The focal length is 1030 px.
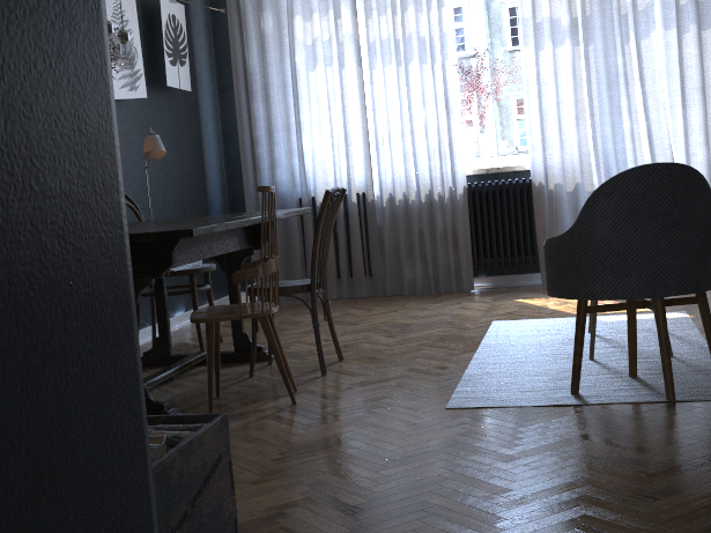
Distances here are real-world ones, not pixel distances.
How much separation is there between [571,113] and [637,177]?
11.5ft

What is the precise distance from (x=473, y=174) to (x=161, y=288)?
9.22 feet

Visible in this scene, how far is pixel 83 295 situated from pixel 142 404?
0.91 feet

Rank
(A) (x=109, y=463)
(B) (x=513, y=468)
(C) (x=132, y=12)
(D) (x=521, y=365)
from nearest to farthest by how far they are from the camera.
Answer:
(A) (x=109, y=463) → (B) (x=513, y=468) → (D) (x=521, y=365) → (C) (x=132, y=12)

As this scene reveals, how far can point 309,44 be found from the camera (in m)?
7.14

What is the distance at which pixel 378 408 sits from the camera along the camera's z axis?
378cm

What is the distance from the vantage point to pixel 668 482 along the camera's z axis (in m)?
2.67

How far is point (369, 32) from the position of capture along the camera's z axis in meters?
7.01

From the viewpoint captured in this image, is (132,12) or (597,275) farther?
(132,12)

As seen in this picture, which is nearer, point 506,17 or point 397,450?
point 397,450

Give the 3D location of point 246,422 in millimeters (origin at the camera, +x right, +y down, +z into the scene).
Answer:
(-396, 567, 3732)

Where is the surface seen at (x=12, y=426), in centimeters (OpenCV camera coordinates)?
(-47, 22, 139)

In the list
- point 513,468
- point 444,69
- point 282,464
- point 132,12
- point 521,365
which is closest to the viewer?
point 513,468

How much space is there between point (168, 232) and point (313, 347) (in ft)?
6.09

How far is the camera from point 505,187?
23.0 feet

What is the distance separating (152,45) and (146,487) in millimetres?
5032

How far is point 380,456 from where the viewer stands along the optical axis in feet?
10.3

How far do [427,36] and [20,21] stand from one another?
571 centimetres

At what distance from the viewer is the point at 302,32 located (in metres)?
7.18

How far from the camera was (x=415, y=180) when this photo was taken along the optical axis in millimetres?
7096

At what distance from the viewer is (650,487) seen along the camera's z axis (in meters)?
2.64

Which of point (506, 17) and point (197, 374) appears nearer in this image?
point (197, 374)

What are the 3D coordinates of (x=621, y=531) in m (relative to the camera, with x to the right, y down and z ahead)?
(0.60, 0.60, 2.35)
